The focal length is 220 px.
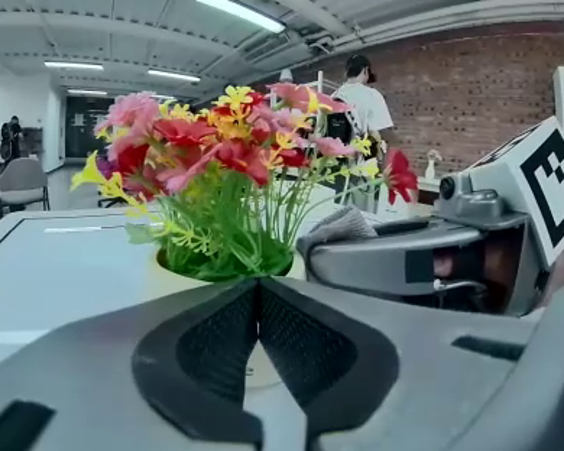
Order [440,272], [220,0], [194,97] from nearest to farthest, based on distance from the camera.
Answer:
1. [440,272]
2. [220,0]
3. [194,97]

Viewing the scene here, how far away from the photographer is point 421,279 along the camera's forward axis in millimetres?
118

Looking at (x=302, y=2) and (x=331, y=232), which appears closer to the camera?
(x=331, y=232)

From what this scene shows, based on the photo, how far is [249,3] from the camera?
77.44 inches

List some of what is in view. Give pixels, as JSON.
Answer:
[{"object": "flower pot", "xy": [295, 271]}]

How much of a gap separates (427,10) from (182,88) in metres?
5.34

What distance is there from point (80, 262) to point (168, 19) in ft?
13.23

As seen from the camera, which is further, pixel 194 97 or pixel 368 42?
pixel 194 97

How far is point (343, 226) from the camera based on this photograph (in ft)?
0.50

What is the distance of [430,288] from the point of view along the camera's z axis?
0.379 ft

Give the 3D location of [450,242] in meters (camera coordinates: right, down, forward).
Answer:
(0.096, 0.014, 0.114)

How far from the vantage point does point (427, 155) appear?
243.0 cm

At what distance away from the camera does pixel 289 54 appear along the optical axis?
3123 mm

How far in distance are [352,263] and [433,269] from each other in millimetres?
47

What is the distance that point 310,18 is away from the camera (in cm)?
208.7

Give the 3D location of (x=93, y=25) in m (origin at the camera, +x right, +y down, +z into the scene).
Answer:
(-2.868, -2.887, 1.664)

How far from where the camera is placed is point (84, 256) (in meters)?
0.23

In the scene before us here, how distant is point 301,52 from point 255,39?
87.3 centimetres
